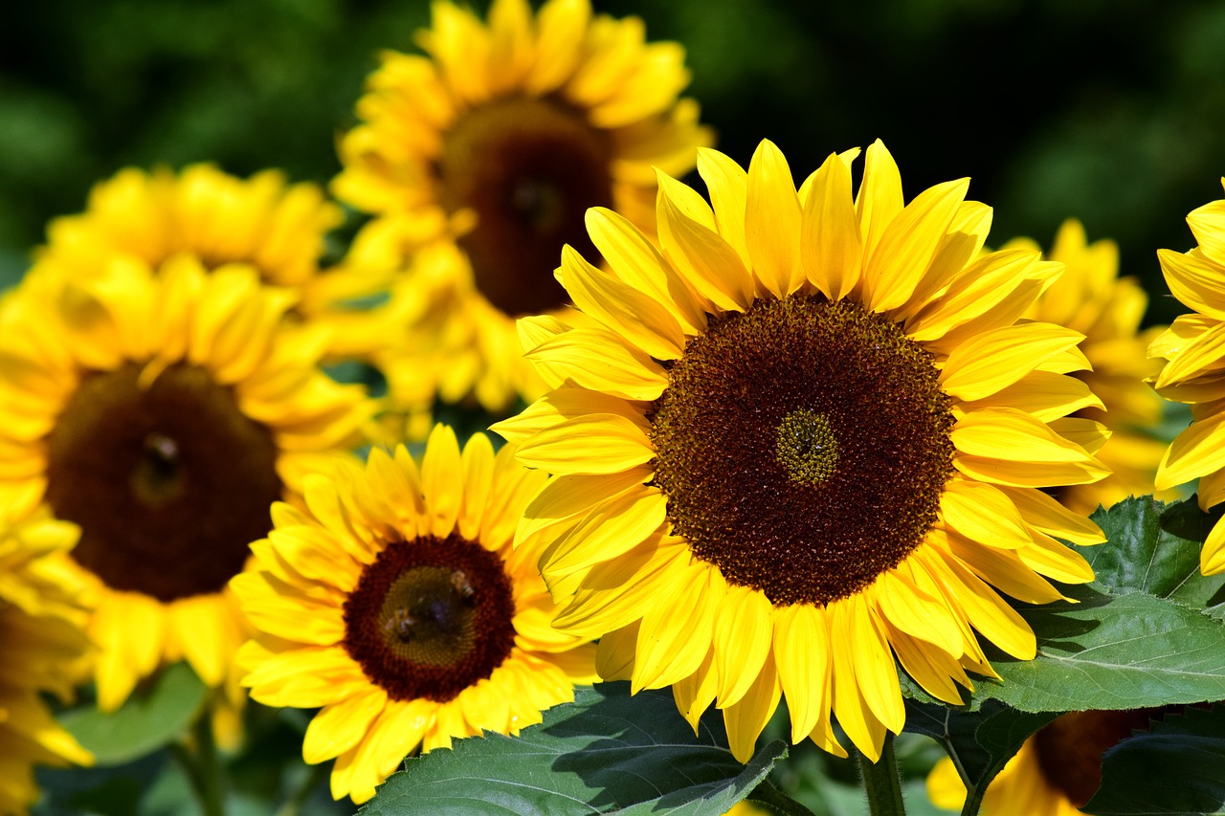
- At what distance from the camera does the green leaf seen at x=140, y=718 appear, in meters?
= 0.825
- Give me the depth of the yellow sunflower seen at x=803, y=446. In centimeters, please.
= 57.3
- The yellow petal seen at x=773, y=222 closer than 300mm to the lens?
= Nope.
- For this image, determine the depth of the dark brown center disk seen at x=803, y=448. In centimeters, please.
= 57.2
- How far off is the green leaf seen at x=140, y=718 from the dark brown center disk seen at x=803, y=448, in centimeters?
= 35.4
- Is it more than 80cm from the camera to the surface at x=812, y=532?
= Nope.
